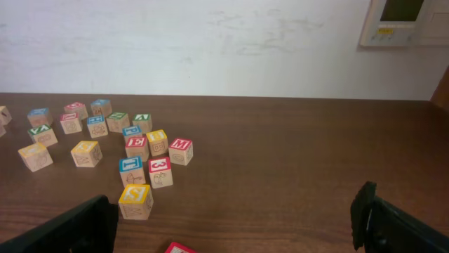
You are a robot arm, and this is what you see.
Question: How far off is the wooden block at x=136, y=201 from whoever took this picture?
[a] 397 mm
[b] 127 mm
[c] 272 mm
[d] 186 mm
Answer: [c] 272 mm

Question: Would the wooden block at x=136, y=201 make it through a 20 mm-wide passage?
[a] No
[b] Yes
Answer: [a] No

